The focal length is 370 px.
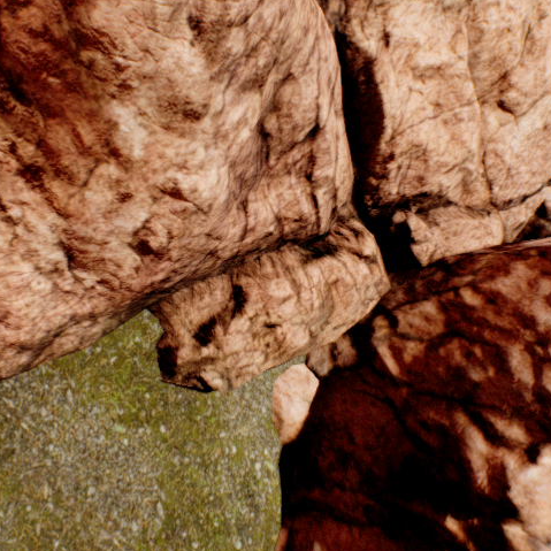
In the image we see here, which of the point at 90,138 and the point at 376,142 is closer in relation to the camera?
the point at 90,138

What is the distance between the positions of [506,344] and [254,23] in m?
3.98

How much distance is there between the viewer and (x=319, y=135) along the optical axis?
3.78 metres

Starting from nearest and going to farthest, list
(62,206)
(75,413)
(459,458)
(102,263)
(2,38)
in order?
(2,38) → (62,206) → (102,263) → (459,458) → (75,413)

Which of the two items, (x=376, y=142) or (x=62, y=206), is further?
(x=376, y=142)

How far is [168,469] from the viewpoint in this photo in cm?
429

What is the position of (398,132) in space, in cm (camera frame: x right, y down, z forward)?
(144, -170, 432)

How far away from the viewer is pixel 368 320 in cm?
514

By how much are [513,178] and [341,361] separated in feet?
12.1

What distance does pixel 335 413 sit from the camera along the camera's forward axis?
477 cm

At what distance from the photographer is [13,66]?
7.69 feet

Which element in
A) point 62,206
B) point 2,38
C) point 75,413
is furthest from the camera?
point 75,413

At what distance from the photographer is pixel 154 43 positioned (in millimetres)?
2222

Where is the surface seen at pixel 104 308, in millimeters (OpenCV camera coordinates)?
(-1870, 349, 3927)

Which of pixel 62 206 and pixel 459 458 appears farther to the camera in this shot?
pixel 459 458

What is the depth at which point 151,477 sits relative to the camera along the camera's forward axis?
14.0 feet

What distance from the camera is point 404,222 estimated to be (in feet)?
16.9

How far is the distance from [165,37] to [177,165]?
0.94 meters

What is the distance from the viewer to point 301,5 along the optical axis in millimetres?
2712

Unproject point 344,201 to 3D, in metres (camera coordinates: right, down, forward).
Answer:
(0.87, -0.97, 4.73)

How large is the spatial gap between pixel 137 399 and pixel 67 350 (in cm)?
98

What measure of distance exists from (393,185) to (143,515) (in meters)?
4.86

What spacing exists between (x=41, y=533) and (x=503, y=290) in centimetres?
581
